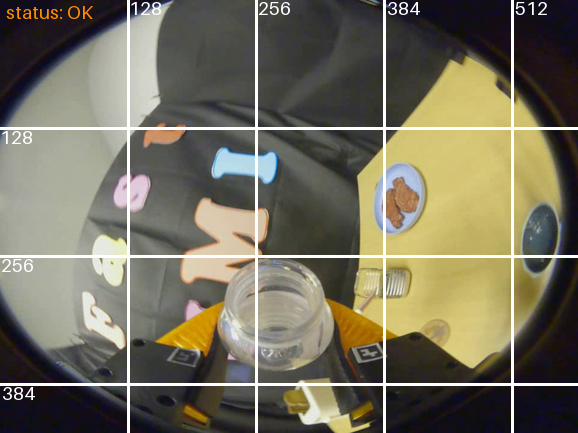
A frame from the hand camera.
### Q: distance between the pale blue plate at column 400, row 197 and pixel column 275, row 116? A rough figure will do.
933 millimetres

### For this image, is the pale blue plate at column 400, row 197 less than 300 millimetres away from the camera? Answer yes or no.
No

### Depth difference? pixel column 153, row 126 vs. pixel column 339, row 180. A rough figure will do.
193 millimetres

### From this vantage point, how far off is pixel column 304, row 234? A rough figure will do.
743 millimetres

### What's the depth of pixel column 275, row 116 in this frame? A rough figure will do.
1045 millimetres

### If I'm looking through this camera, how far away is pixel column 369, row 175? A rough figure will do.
687 millimetres

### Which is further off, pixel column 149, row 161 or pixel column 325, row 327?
Pixel column 149, row 161

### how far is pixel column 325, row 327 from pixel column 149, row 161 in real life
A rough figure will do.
1183 millimetres

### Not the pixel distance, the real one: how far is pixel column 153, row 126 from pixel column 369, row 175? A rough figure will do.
1441 millimetres

